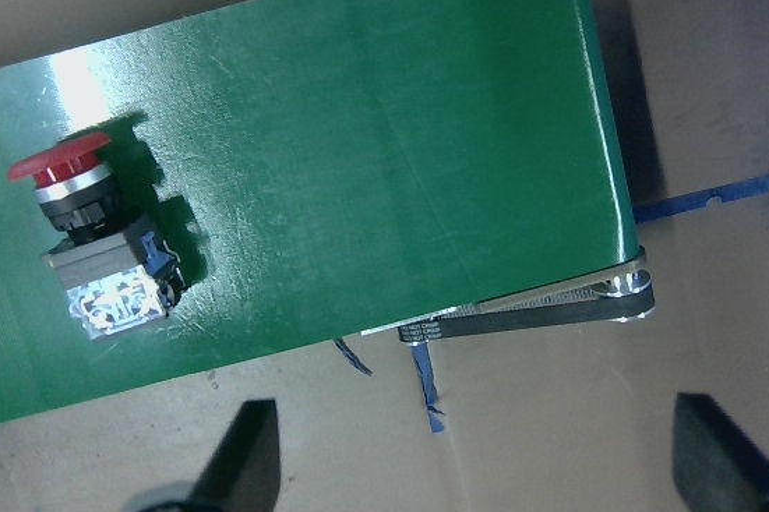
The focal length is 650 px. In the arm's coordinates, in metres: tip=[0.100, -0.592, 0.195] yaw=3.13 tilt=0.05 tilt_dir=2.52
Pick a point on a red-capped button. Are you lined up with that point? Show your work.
Red-capped button: at (69, 159)
Where the gripper would land: (440, 268)
Gap right in the picture ~ -0.145 m
Gap up in the picture ~ 0.055 m
Picture right, in the arm's axes = (cos(yaw), sin(yaw)) = (cos(3.13), sin(3.13)) = (-1.000, 0.012)
Picture up, in the arm's axes = (-sin(yaw), cos(yaw)) = (-0.012, -1.000)
Move = gap right * picture right + gap up * picture up = -0.145 * (-1.000, 0.012) + 0.055 * (-0.012, -1.000) = (0.144, -0.057) m
New position = tip + move = (0.100, -0.592) + (0.144, -0.057) = (0.244, -0.649) m
Length of the move = sqrt(0.144**2 + (-0.057)**2) = 0.155 m
Lined up (within 0.02 m)? 0.155 >= 0.02, so no
